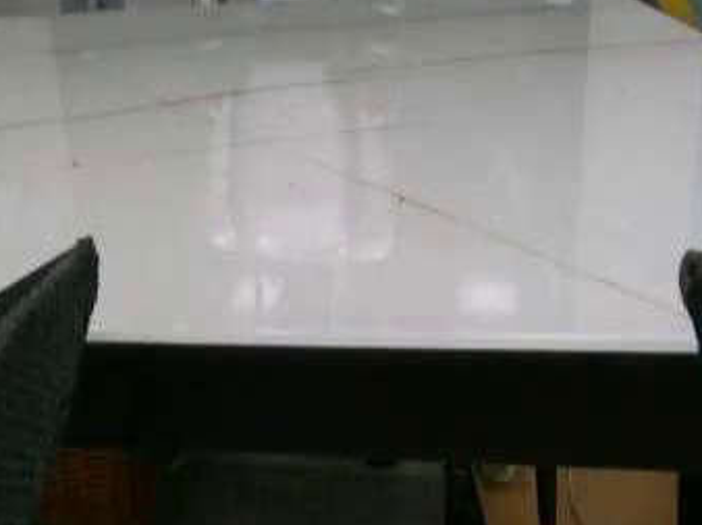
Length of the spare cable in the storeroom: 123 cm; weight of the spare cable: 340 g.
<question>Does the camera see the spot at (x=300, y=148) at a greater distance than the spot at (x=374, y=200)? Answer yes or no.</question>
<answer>Yes</answer>
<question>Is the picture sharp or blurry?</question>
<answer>The picture is rather blurry and lacks fine detail.</answer>
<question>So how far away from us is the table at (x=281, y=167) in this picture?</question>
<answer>About 33.8 cm</answer>
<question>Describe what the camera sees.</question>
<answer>A glossy white surface with thin brownish lines running across it fills most of the view, and there is nothing sitting in the middle of it. Its front edge is above a dark area, with some brown and orange-brown things partly visible below. Dark gripper fingers show at the left and right edges.</answer>
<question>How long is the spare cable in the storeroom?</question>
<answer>The spare cable is 123 cm long.</answer>
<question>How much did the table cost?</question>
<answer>Can't tell from the photo.</answer>
